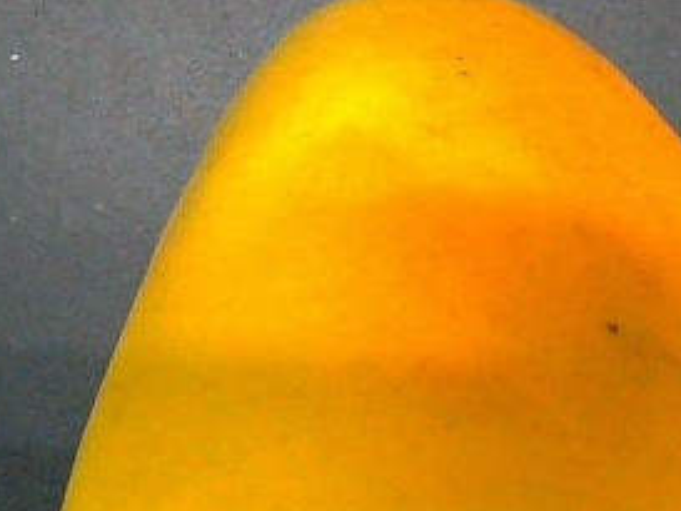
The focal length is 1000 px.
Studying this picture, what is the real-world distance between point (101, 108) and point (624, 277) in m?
0.100

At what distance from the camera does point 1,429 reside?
0.156 m

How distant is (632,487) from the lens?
64mm

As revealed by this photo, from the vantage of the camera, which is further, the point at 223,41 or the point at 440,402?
the point at 223,41

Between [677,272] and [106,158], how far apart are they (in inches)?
3.86

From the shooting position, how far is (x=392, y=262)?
0.070 meters

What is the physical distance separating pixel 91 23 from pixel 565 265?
0.337 feet

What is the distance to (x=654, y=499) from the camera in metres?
0.065

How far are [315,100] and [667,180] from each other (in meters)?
0.032

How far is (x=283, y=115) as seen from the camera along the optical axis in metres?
0.084

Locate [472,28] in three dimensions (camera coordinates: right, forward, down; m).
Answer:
(0.012, 0.091, -0.020)

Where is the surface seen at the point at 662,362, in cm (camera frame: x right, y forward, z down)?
(2.3, 7.1, 0.8)

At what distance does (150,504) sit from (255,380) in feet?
0.037

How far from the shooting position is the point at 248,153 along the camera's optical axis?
0.272ft

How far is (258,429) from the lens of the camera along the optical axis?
0.065 m

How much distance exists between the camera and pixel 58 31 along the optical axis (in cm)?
15.3

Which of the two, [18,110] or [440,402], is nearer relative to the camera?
[440,402]

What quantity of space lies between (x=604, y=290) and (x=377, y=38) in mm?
31

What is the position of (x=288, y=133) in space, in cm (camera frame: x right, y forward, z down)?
(-0.4, 8.1, -1.0)

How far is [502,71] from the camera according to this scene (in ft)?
0.279
